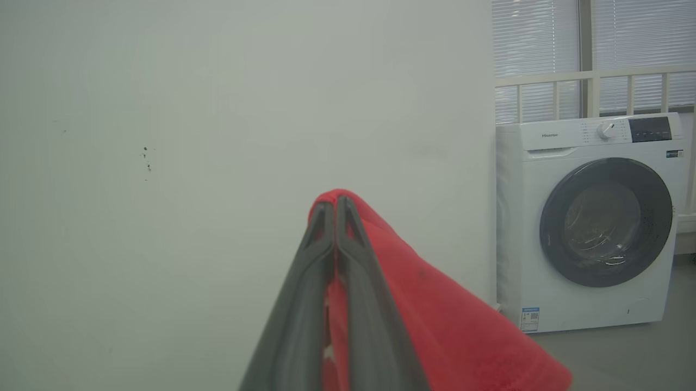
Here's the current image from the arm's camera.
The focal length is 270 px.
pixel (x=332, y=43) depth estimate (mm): 622
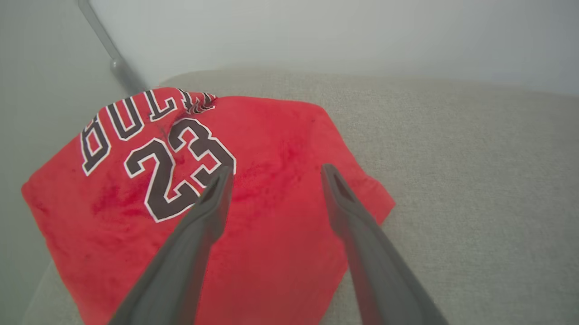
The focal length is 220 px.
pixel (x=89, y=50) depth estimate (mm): 462
